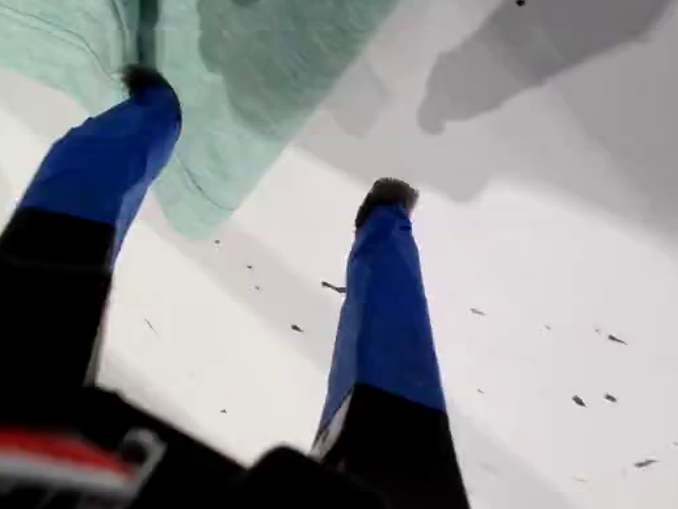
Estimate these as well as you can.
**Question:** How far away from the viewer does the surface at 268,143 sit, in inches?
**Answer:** 8.0 inches

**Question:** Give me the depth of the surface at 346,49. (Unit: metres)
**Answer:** 0.159 metres

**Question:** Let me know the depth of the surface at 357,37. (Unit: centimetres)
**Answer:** 15.4 centimetres

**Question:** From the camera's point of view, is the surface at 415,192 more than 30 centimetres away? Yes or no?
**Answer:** no

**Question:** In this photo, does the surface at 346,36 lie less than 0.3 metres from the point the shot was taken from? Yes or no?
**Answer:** yes

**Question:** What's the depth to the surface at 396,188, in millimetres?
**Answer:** 179 millimetres

